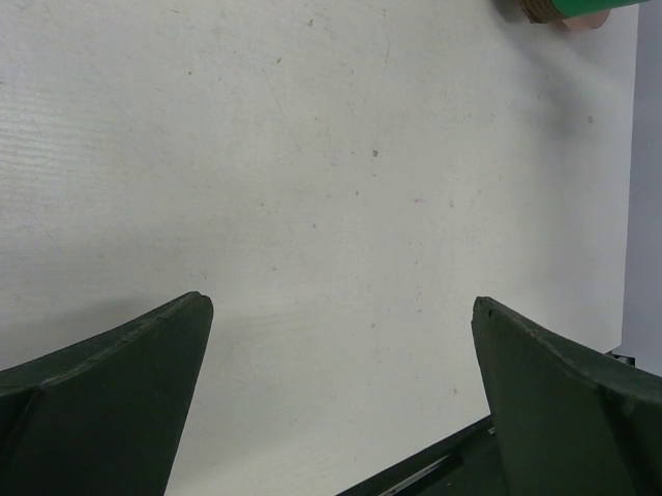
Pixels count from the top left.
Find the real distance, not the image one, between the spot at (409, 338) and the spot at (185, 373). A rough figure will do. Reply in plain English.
Around 22cm.
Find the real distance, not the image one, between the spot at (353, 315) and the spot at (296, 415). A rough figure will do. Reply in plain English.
Around 7cm.
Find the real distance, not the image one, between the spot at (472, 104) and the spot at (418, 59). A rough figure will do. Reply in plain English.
Around 7cm.
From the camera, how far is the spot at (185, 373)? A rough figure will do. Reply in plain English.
13cm or so.
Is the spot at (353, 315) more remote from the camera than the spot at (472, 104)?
no
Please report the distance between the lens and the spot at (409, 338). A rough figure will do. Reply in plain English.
Around 33cm.
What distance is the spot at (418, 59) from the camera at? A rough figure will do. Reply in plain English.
About 32cm from the camera.
